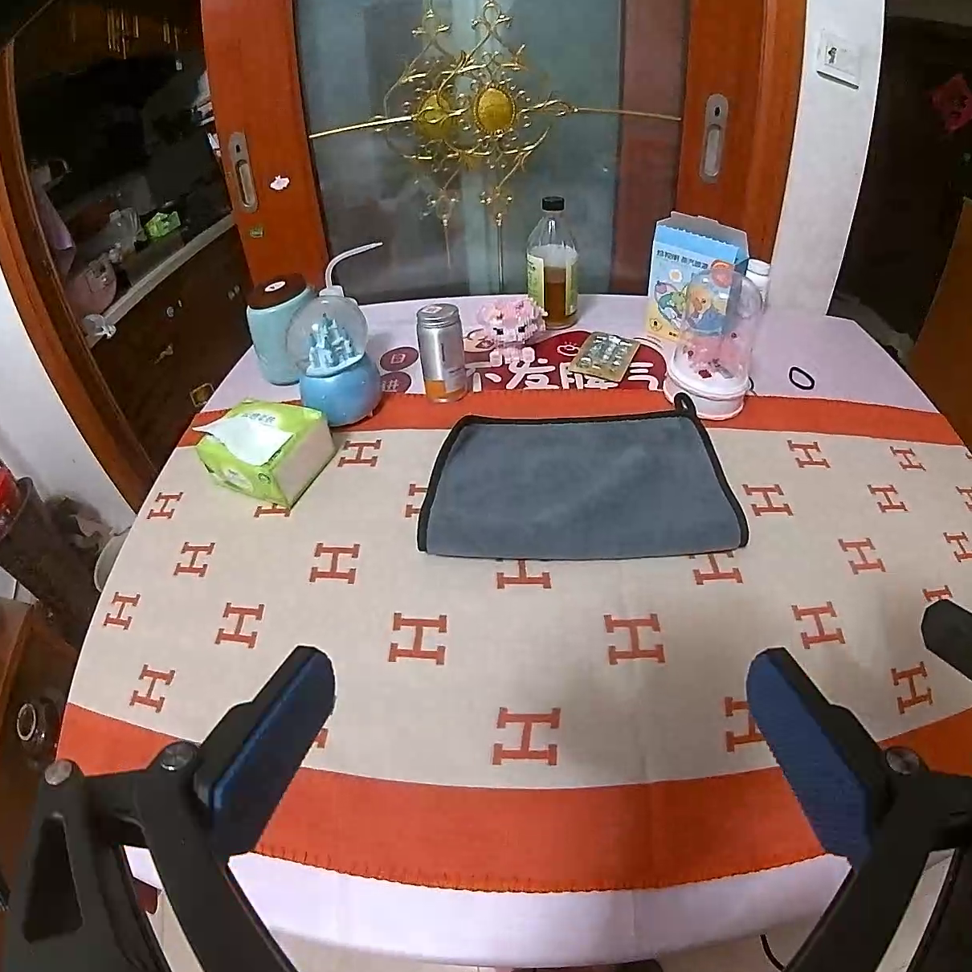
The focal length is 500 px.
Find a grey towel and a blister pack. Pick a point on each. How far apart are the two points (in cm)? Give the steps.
Grey towel: pixel (579, 485), depth ≈ 47.2 cm
Blister pack: pixel (603, 354), depth ≈ 65.0 cm
Gap in the image plane ≈ 19.7 cm
Depth gap = 65.0 − 47.2 = 17.8 cm
Distance = √(gap in the image plane² + depth gap²) = √(19.7² + 17.8²) = 26.6 cm
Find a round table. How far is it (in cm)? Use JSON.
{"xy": [538, 779], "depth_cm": 31.2}
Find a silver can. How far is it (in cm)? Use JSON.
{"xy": [442, 354], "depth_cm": 54.0}
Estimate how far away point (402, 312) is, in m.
0.762
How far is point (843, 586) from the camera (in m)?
0.409
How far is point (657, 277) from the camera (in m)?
0.634
